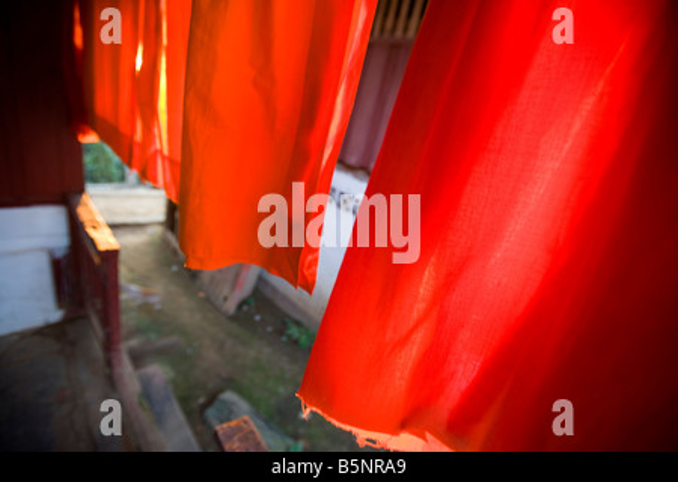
From where the picture was taken, the wooden railing at [107, 311] is about 157 cm away.
The estimated depth of point [577, 149] from the camera is 56 cm.
The distance between the lens and point [375, 286] is 65 cm.
Point [53, 285] appears at a camera distance of 189 cm.
